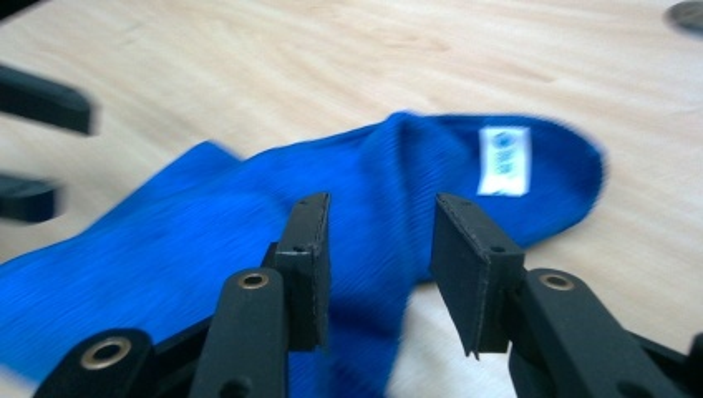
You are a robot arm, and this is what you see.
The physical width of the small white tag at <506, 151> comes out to 23 mm.
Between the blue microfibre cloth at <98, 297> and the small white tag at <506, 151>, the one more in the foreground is the blue microfibre cloth.
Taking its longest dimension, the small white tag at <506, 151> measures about 34 mm.
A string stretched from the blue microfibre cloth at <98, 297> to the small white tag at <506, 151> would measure 196 mm.
